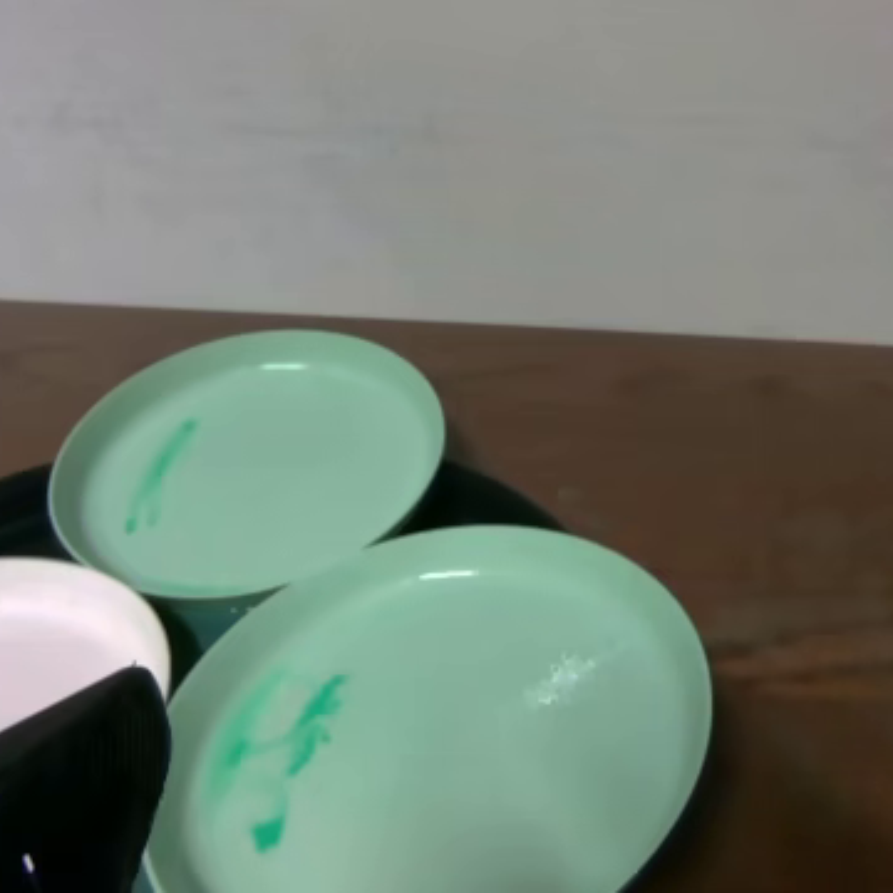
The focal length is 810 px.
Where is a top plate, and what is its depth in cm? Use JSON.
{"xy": [251, 460], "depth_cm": 40.8}
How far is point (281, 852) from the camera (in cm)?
24.1
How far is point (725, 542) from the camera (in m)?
0.395
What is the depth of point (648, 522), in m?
0.409
